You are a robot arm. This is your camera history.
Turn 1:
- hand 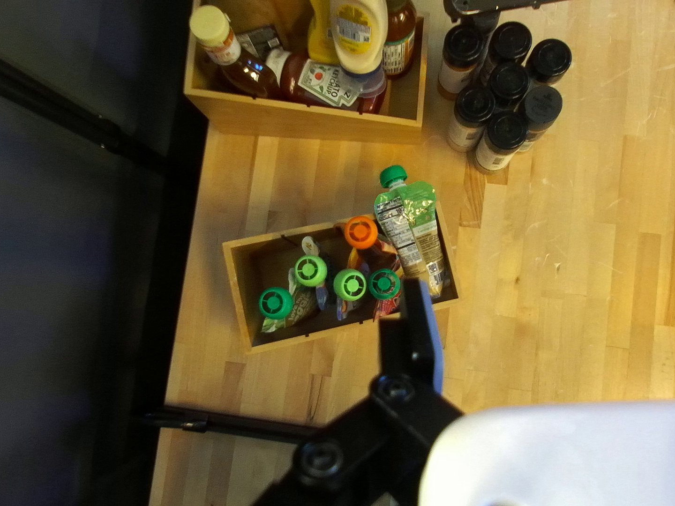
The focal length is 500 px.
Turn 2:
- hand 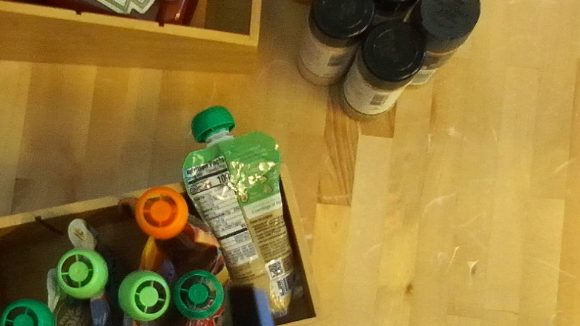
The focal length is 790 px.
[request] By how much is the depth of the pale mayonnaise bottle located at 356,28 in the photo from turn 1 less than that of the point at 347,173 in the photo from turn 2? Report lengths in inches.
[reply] 5.9
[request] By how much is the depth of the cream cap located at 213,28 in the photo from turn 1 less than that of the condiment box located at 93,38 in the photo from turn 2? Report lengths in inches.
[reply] 4.8
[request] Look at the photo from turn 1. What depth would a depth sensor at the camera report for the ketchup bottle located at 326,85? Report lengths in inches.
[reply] 24.0
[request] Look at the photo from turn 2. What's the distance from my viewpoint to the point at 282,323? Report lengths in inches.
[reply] 23.6
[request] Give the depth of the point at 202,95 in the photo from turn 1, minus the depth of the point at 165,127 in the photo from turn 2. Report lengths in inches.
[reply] -3.6
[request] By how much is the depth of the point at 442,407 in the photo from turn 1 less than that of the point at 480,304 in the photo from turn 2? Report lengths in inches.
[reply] 21.7
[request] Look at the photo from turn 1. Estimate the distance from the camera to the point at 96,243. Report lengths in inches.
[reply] 29.5
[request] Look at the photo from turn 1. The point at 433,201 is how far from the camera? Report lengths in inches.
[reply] 22.7
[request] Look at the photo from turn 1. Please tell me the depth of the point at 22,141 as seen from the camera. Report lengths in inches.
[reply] 23.9
